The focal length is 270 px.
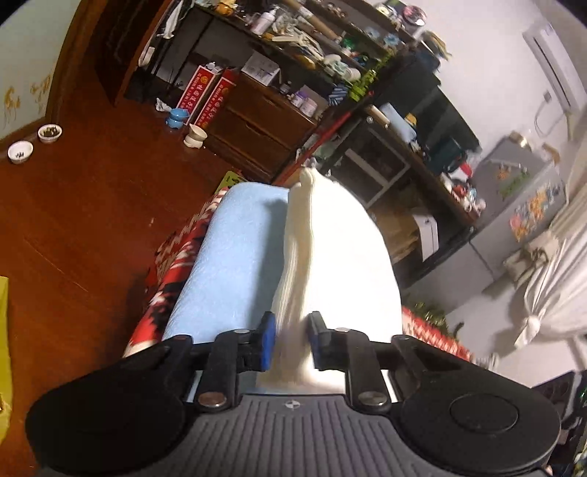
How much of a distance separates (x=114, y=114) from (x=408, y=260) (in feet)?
6.677

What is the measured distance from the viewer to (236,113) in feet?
4.333

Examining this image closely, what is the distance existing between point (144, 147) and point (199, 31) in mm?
969

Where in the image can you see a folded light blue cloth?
(235, 264)

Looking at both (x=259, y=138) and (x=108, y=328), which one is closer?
(x=108, y=328)

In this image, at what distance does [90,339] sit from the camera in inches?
21.86

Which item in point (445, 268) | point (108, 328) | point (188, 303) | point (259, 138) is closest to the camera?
point (188, 303)

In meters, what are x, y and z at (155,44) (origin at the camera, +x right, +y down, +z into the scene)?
(-0.723, -1.105, 0.959)

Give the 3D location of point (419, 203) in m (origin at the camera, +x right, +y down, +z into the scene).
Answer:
(0.793, -0.330, 1.578)

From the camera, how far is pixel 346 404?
60mm

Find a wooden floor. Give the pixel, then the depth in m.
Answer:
(73, 220), 0.697 m

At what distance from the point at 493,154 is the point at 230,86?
1862 mm

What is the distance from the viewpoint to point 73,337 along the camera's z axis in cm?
52.1

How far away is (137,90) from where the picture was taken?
1291 millimetres

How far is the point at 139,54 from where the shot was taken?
955 millimetres

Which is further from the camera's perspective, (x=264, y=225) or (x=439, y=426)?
(x=264, y=225)

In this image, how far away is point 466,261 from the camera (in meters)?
1.530

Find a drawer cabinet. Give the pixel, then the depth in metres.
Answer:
(257, 121), 1.331 metres

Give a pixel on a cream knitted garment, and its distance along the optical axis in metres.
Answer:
(341, 250), 0.203 metres

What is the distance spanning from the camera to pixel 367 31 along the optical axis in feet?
3.837

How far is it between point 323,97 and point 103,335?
1431mm
